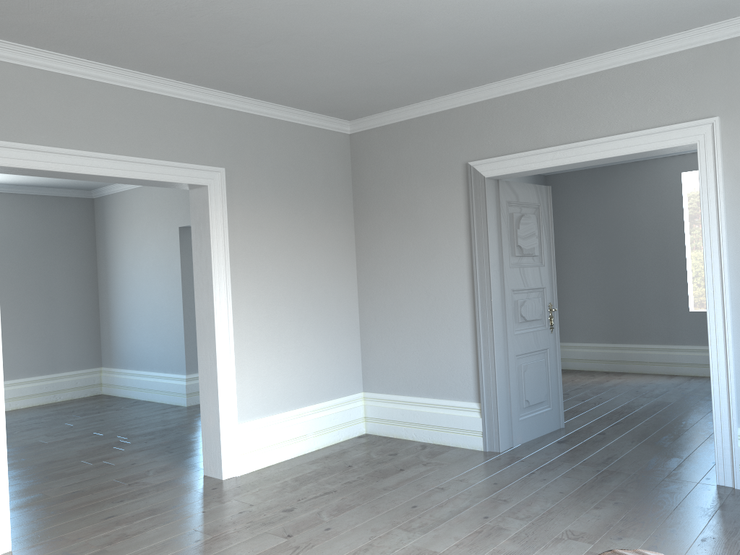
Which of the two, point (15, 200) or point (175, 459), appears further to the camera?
point (15, 200)

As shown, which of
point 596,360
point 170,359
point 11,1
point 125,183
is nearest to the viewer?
point 11,1

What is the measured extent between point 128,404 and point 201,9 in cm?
577

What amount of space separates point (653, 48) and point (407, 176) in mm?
2046

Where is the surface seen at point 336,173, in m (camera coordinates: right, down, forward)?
(-0.29, -0.86, 5.55)

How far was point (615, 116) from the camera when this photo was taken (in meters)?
4.21

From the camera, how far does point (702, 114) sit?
12.7 ft

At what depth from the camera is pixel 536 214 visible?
5.34m

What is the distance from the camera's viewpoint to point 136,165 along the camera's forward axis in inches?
161

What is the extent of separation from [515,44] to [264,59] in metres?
1.55

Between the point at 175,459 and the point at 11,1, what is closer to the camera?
the point at 11,1

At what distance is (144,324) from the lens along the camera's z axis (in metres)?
7.98

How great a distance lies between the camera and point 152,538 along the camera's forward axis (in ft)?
11.5

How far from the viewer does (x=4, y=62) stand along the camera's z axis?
3.53 metres

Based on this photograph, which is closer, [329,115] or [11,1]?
[11,1]

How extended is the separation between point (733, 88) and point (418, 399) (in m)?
3.13

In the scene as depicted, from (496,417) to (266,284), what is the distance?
2007 millimetres

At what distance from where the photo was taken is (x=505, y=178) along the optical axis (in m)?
4.90

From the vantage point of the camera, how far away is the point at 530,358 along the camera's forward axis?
17.0 ft

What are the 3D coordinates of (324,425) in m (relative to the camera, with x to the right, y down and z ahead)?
(-0.37, 1.24, 5.23)

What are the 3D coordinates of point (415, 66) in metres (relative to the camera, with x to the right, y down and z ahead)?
(0.30, -1.37, 4.23)

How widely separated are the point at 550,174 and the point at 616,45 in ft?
15.7

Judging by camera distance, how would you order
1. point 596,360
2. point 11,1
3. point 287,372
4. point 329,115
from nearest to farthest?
point 11,1 < point 287,372 < point 329,115 < point 596,360
